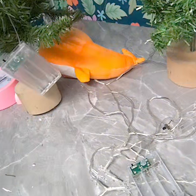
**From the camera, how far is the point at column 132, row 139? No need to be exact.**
Around 38 cm.

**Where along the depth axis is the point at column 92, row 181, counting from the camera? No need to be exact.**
Around 34 cm.

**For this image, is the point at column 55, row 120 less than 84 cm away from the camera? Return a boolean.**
True

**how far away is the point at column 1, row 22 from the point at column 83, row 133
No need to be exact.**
Around 21 cm.

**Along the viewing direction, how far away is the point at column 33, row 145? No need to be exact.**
Around 43 cm.

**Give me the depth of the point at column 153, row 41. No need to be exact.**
Around 38 cm.

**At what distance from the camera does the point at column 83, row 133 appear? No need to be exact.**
Around 42 cm.

